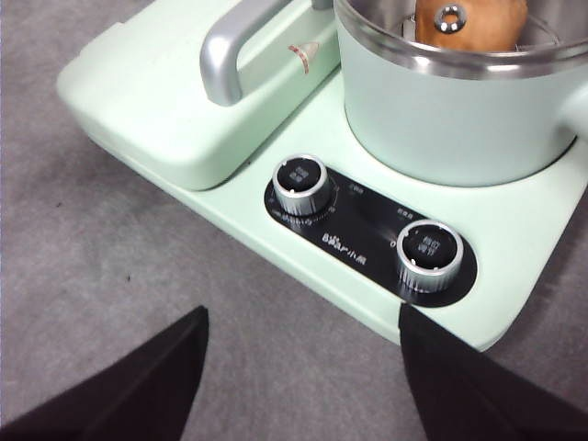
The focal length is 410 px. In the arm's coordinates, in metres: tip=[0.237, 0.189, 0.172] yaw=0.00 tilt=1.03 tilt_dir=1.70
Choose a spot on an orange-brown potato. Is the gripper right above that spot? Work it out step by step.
Orange-brown potato: at (492, 28)
Where the gripper would land: (352, 423)
Error right in the picture ≈ 0.094 m
Error up in the picture ≈ 0.155 m
Picture right, in the arm's axes = (cos(yaw), sin(yaw)) = (cos(0.00), sin(0.00)) = (1.000, 0.000)
Picture up, in the arm's axes = (-sin(yaw), cos(yaw)) = (0.000, 1.000)
Move = error right * picture right + error up * picture up = 0.094 * (1.000, 0.000) + 0.155 * (0.000, 1.000) = (0.094, 0.155) m
Goal = tip + move = (0.237, 0.189) + (0.094, 0.155) = (0.331, 0.344) m
Distance to move = sqrt(0.094^2 + 0.155^2) = 0.181 m
Lined up (within 0.02 m)? 0.181 >= 0.02, so no
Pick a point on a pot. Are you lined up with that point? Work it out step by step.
Pot: at (447, 117)
Where the gripper would land: (352, 423)
Error right in the picture ≈ 0.066 m
Error up in the picture ≈ 0.114 m
Picture right, in the arm's axes = (cos(yaw), sin(yaw)) = (cos(0.00), sin(0.00)) = (1.000, 0.000)
Picture up, in the arm's axes = (-sin(yaw), cos(yaw)) = (0.000, 1.000)
Move = error right * picture right + error up * picture up = 0.066 * (1.000, 0.000) + 0.114 * (0.000, 1.000) = (0.066, 0.114) m
Goal = tip + move = (0.237, 0.189) + (0.066, 0.114) = (0.303, 0.303) m
Distance to move = sqrt(0.066^2 + 0.114^2) = 0.132 m
Lined up (within 0.02 m)? 0.132 >= 0.02, so no
